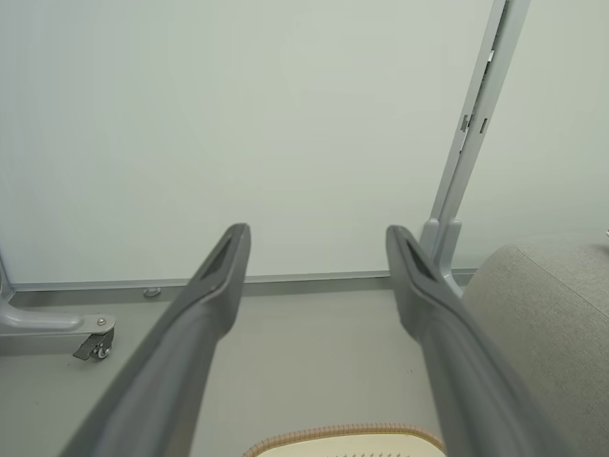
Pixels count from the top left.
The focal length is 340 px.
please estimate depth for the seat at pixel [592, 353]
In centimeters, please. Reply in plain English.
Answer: I'd estimate 41.3 cm.
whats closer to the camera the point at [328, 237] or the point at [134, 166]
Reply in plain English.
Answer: The point at [134, 166] is nearer.
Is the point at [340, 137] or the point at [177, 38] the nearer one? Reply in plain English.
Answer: The point at [177, 38] sits closer.
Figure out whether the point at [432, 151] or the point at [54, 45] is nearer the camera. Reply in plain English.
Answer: The point at [54, 45] is nearer the lens.
